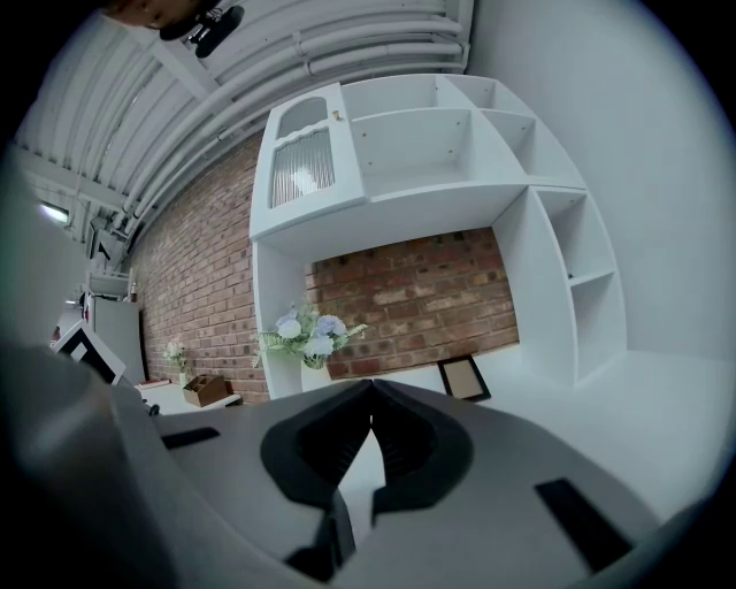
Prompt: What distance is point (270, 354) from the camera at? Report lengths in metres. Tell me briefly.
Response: 0.354 m, roughly.

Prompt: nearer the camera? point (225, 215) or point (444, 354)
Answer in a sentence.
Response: That would be point (444, 354).

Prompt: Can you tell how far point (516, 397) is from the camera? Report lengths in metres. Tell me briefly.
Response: Somewhere near 0.320 m.

